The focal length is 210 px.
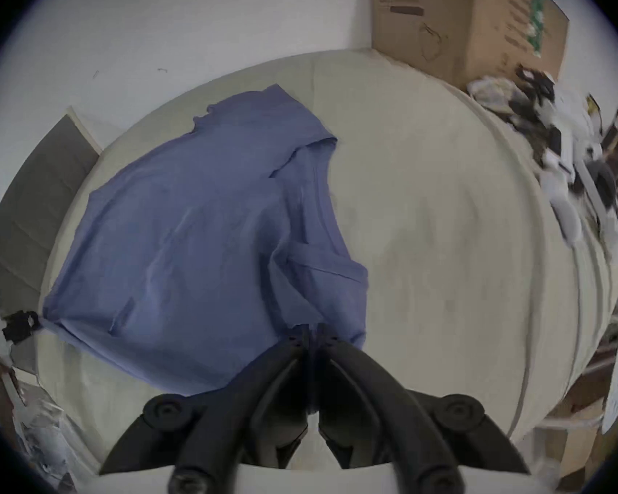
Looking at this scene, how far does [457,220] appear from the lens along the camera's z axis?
0.174 m

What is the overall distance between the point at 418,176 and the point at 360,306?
0.162 m

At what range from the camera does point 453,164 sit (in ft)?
0.690

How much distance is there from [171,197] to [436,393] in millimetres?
391

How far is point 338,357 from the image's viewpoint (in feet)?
0.247

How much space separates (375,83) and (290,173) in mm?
345

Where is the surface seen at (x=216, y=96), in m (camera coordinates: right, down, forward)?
(-0.276, -0.441, 0.465)

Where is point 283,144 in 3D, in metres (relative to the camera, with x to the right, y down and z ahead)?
(-0.035, -0.139, 0.258)

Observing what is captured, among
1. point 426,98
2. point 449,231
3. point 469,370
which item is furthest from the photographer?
point 426,98

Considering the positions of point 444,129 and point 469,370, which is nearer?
point 469,370

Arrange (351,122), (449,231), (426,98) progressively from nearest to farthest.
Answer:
1. (449,231)
2. (351,122)
3. (426,98)

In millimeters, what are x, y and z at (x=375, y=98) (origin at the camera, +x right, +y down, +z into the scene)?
(124, -280, 310)

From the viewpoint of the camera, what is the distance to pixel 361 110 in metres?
0.289

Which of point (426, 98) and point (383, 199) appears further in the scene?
point (426, 98)

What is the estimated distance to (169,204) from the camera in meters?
0.260

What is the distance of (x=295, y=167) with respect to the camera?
24.0cm

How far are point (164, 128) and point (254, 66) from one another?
0.471 meters

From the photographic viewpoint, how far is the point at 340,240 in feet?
0.605

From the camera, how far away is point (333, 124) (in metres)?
0.274

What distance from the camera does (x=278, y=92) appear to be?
0.351m

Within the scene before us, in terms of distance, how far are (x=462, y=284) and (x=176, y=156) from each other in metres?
0.437

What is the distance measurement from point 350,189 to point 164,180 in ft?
0.970

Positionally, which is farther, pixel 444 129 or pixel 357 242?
pixel 444 129
